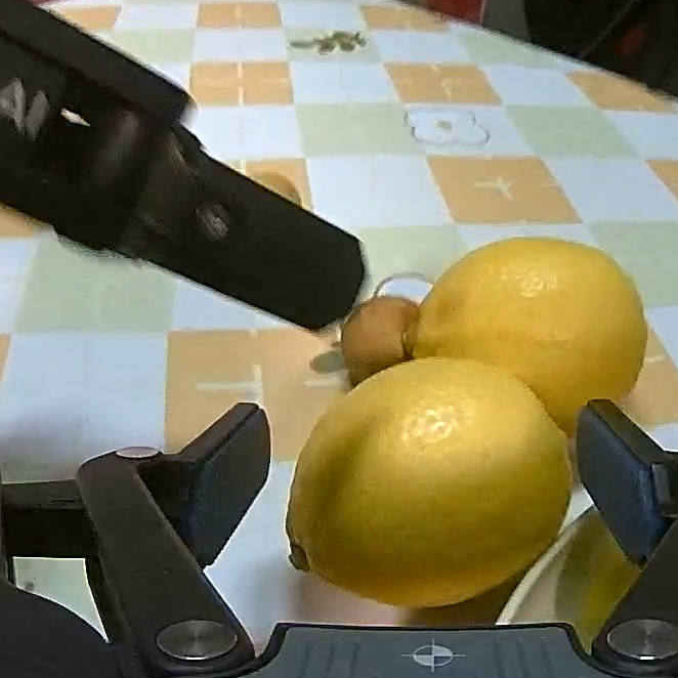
For the plate at x=552, y=590 to get to the lemon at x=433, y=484, it must be dragged across the image to the left.
The answer for where the lemon is vertically in the image relative to the plate at x=552, y=590 is up.
